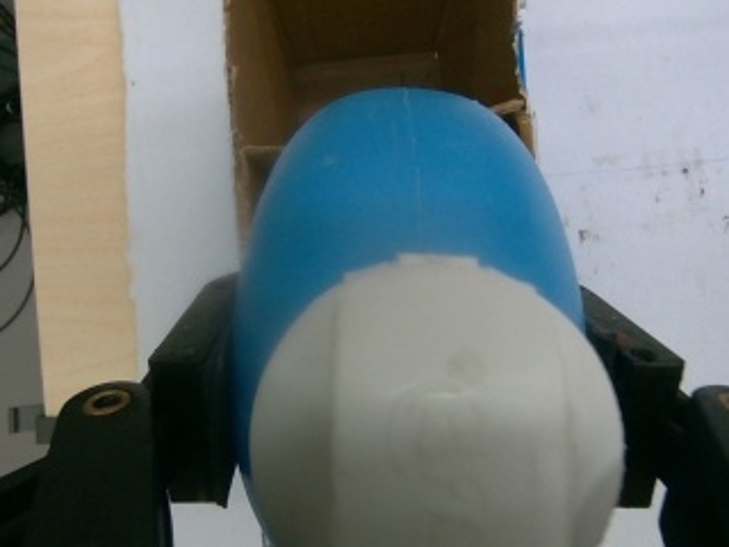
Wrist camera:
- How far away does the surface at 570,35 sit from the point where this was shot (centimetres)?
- The surface at 570,35 sits about 33 cm away.
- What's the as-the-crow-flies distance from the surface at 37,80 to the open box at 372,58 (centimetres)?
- ~25 cm
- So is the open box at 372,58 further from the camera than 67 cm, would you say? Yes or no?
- No
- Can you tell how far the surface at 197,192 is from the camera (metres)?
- About 0.34 m from the camera.
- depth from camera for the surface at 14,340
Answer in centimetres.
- Depth: 102 cm.
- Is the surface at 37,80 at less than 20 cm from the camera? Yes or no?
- No
